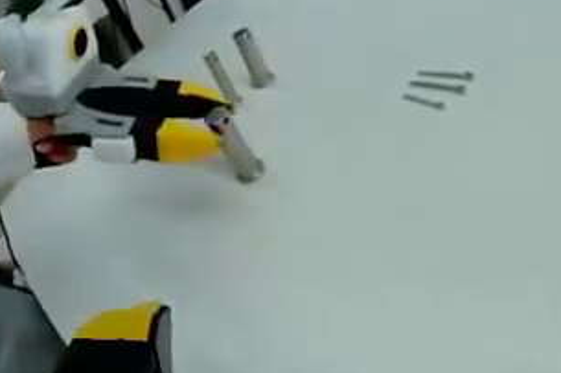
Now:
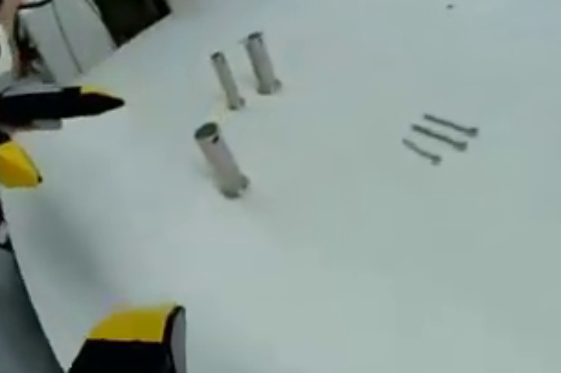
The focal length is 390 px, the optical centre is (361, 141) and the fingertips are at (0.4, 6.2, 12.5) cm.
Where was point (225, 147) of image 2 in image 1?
[236, 134]
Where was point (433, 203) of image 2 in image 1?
[441, 152]
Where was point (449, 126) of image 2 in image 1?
[444, 76]
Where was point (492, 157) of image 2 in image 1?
[490, 96]
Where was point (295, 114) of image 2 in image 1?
[294, 98]
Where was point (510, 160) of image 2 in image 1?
[508, 98]
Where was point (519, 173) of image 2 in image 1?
[519, 104]
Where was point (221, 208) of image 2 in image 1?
[237, 195]
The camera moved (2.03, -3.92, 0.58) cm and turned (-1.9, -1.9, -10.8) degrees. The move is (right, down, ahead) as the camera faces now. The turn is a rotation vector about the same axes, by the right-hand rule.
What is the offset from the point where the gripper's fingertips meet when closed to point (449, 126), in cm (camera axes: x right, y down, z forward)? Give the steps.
In image 1: (444, 76)
Lens distortion: small
Without the rotation = (444, 76) rotated by (1.9, 1.9, 10.8) degrees = (470, 80)
Shift in y = 80 - 126 = -46 px
Pixels from centre = 80 - 141 = -61 px
Depth = (focal length * move down - pixels from centre * move ahead) / shift = (390 * (-3.92) - (-61) * 0.58) / (-46) = (-1528.8 - (-35.38)) / (-46) = -1493.42 / (-46) = 32.5 cm
Right of the camera ≈ 7.5 cm
Down from the camera ≈ -1.3 cm
From the fingertips = (right, down, depth) - fingertips = (7.5, -1.3, 32.5) - (0.4, 6.2, 12.5) = (7.1, -7.5, 20.0) cm
Is that point where the fingertips would close? no
